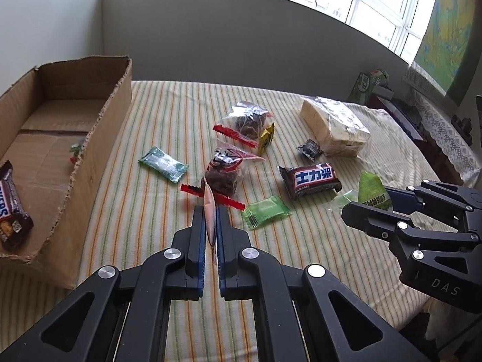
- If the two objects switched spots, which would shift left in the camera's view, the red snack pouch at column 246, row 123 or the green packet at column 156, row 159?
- The red snack pouch
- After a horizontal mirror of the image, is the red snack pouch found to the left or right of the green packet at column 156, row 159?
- Left
